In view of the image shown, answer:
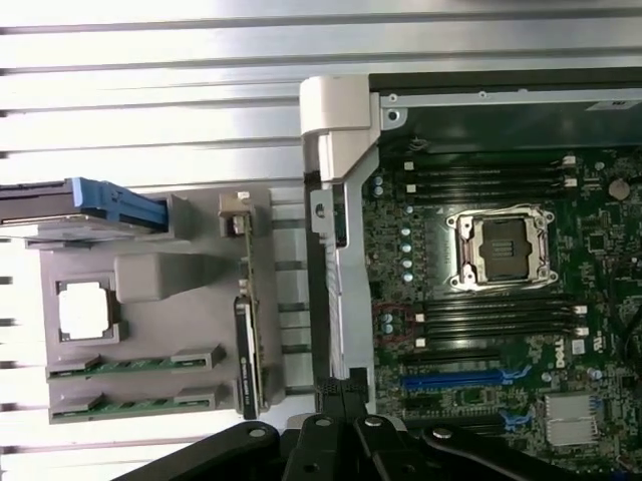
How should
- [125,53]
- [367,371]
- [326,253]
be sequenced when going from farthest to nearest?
[125,53] > [326,253] > [367,371]

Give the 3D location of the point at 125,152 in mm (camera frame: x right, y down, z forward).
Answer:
(-187, -89, 377)

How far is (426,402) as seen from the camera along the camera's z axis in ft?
1.180

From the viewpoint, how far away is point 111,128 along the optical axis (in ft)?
1.239

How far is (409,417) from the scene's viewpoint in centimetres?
36.0

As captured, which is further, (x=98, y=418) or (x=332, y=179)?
(x=98, y=418)

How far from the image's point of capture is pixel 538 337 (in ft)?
1.199

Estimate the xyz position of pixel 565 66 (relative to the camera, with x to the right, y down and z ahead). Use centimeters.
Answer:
(24.4, -17.8, 38.8)

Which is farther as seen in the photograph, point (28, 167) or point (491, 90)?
point (28, 167)

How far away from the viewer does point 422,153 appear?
0.361 m

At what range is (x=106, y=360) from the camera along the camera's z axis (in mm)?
364

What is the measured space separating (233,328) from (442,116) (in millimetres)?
253

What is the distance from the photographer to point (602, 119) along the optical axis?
290mm

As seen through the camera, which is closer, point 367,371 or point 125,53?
point 367,371

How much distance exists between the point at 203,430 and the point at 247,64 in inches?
13.91

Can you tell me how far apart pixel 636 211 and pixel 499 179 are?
138mm

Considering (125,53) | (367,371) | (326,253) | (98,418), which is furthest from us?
(125,53)

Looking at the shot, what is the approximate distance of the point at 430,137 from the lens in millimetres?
318

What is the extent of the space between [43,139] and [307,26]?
0.278 meters

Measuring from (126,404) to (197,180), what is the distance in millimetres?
215

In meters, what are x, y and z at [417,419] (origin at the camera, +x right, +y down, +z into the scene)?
(0.089, 0.160, 0.360)

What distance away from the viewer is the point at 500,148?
0.358 metres

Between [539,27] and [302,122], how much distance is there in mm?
319
